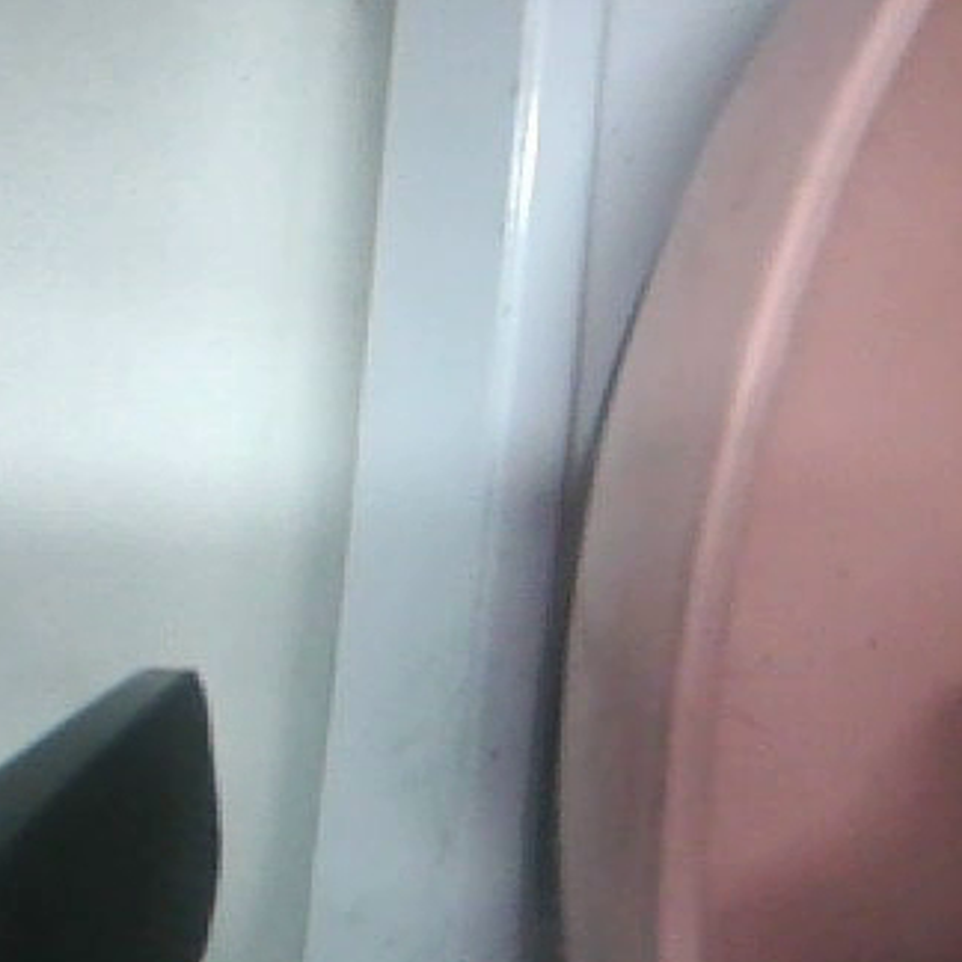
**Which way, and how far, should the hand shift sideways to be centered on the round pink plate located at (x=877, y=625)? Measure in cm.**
1.9cm right

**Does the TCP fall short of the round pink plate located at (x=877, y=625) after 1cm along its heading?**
yep

